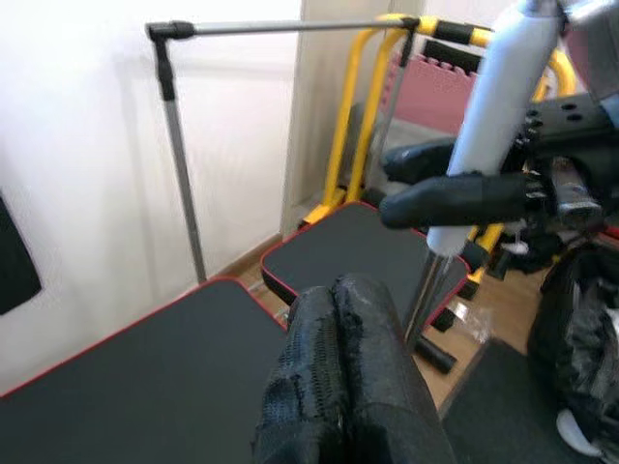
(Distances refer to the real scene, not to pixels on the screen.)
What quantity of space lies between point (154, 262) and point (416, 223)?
2.609ft

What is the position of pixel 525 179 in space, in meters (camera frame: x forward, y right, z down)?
(0.167, 0.090, -0.021)

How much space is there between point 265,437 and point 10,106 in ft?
2.10

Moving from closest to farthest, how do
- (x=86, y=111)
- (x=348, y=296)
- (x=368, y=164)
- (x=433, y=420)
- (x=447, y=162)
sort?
(x=433, y=420) < (x=348, y=296) < (x=447, y=162) < (x=86, y=111) < (x=368, y=164)

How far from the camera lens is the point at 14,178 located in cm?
56.4

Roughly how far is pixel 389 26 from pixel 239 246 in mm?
667

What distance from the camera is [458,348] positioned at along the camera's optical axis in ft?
3.43

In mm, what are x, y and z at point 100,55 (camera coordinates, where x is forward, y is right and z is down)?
(580, -319, -258)

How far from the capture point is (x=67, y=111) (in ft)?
1.91

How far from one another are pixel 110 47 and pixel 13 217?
0.964 ft

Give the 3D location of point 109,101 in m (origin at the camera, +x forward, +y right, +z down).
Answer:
(0.623, -0.327, -0.204)

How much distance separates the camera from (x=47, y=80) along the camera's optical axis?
54.4 centimetres

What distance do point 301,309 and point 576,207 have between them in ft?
0.39

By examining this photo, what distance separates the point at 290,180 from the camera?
3.770 ft

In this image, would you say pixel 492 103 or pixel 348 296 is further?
pixel 492 103

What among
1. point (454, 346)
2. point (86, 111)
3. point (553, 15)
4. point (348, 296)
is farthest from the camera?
point (454, 346)

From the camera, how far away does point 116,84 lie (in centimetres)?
61.9

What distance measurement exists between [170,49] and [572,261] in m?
1.08

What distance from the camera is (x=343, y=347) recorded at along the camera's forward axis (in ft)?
0.24

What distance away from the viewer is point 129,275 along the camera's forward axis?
82.7 centimetres

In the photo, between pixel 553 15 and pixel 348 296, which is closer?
pixel 348 296

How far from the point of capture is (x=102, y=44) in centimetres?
57.6
